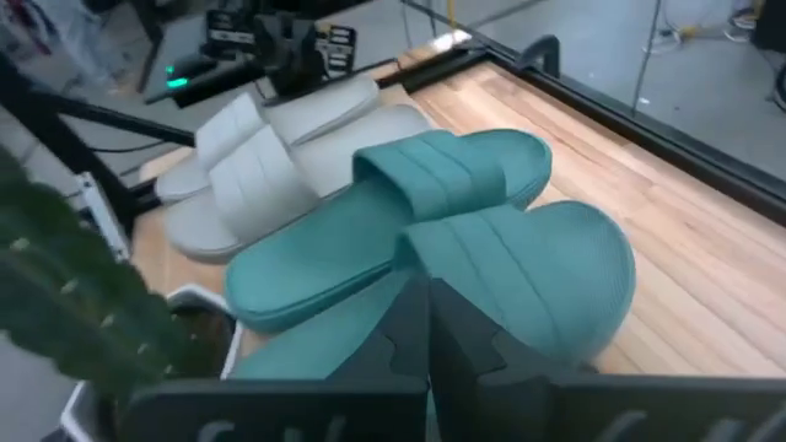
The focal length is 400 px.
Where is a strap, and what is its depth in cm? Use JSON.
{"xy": [265, 195], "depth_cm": 31.6}
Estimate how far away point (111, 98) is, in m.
3.442
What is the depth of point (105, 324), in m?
0.232
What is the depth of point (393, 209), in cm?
29.3
